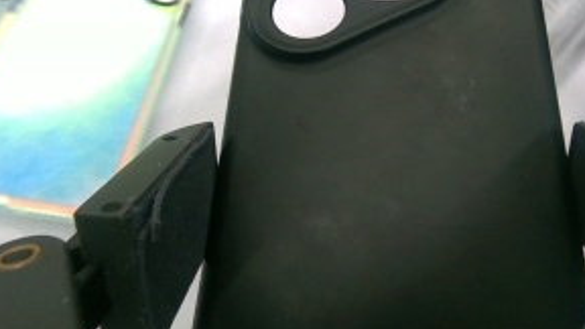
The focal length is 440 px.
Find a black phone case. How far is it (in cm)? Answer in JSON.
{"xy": [395, 269], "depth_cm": 7.5}
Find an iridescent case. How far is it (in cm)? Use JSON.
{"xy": [35, 102], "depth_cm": 17.2}
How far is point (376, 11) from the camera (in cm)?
9.5
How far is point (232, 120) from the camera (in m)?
0.09
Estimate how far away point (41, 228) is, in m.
0.15
